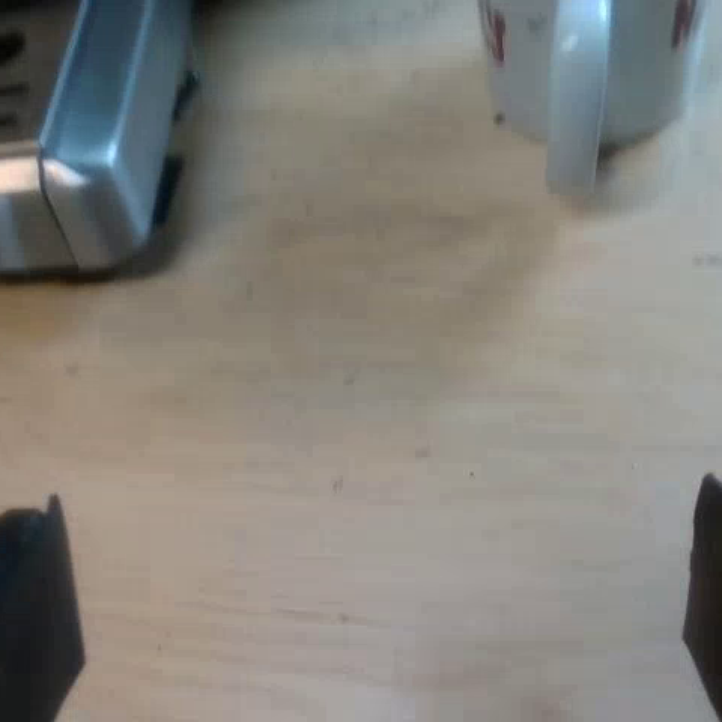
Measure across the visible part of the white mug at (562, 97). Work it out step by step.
Physical size ≈ 6.9 cm
Edges: (494, 97), (686, 97)
Apparent size = 686 - 494 = 192 px
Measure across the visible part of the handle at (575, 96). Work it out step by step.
Physical size ≈ 1.6 cm
Edges: (550, 95), (604, 99)
Apparent size = √((604 - 550)² + (99 - 95)²) = 54 px
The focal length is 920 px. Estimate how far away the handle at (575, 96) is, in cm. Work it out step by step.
Depth = focal length · physical size / apparent size = 920 · 1.6 / 54 = 27.3 cm
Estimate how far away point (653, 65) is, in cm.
31.5
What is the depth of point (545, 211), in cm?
33.6
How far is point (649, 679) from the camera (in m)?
0.254
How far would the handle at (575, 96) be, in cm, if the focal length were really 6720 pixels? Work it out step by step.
Depth = focal length · physical size / apparent size = 6720 · 1.6 / 54 = 199.1 cm
